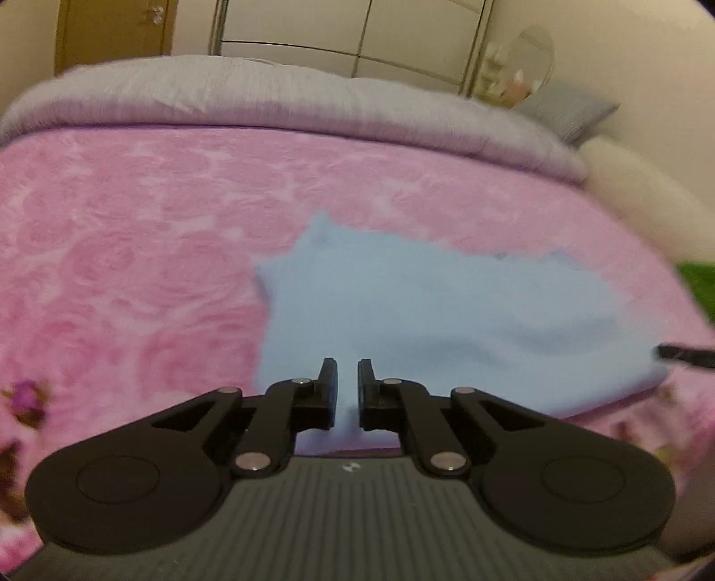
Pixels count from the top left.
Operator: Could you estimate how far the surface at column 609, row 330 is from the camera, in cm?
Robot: 28.4 centimeters.
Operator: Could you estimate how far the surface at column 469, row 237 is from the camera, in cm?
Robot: 47.7 centimeters.
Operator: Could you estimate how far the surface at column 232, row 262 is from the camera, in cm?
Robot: 30.8 centimeters.
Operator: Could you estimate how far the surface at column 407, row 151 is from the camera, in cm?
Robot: 78.9 centimeters.
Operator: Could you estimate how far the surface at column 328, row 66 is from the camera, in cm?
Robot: 178.5 centimeters.
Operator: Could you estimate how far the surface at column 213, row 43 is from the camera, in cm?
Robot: 149.6 centimeters.
